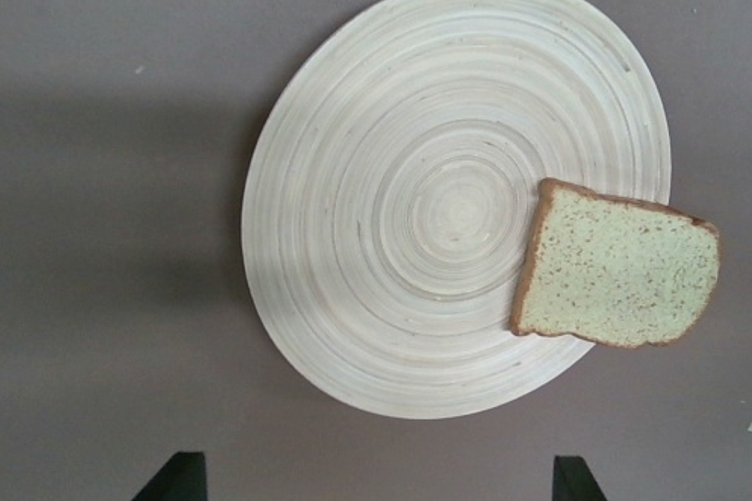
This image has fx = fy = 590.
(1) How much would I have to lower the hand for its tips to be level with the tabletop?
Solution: 235 millimetres
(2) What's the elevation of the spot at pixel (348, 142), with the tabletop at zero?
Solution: 20 millimetres
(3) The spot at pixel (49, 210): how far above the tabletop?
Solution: 0 millimetres
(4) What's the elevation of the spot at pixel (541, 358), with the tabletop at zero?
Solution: 31 millimetres
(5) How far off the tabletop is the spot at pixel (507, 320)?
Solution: 18 millimetres
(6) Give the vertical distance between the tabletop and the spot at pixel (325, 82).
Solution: 35 millimetres
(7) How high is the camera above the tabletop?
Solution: 359 millimetres
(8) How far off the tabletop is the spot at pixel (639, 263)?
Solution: 55 millimetres
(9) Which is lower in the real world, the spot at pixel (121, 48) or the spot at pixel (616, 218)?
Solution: The spot at pixel (121, 48)
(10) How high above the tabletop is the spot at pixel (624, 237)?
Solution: 49 millimetres
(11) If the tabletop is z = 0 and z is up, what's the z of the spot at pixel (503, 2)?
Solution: 35 millimetres
